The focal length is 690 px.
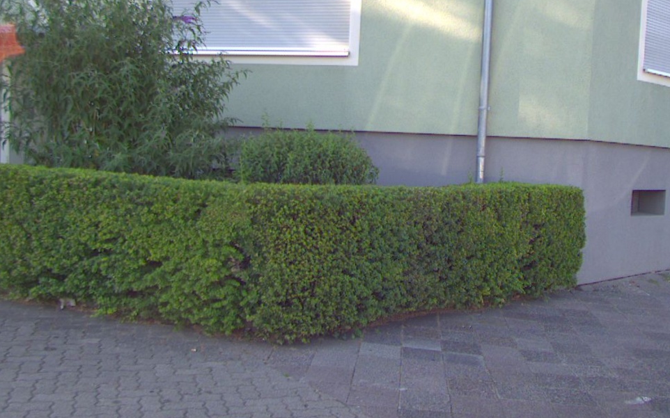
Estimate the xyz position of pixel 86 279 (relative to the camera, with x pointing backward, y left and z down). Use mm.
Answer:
(-5284, 1881, 515)

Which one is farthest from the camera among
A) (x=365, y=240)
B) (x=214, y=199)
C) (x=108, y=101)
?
(x=108, y=101)

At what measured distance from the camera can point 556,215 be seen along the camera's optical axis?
22.6ft

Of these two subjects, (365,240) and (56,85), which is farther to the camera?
(56,85)

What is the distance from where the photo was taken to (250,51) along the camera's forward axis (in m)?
8.51

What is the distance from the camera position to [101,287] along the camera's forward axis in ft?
17.3

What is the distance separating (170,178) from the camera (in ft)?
16.6

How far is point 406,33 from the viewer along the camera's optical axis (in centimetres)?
802

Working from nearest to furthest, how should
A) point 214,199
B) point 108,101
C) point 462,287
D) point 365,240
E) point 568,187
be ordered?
point 214,199
point 365,240
point 108,101
point 462,287
point 568,187

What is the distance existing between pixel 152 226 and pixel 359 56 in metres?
4.03

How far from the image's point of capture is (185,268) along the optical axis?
498 centimetres

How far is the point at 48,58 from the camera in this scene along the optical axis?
19.9 feet

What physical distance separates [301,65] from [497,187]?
316cm

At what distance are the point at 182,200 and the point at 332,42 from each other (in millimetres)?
4337

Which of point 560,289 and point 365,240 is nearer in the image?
point 365,240

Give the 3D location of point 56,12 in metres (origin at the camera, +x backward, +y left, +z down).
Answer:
(-6.60, 2.66, -1.82)

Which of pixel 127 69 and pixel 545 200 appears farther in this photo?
pixel 545 200

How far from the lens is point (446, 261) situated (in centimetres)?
626

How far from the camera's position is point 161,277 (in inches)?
198

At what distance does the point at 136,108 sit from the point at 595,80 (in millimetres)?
4832

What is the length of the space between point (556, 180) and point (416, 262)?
2652 millimetres

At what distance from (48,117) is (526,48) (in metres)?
5.08

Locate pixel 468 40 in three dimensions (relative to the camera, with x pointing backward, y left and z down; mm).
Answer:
(-7822, -1524, -1857)
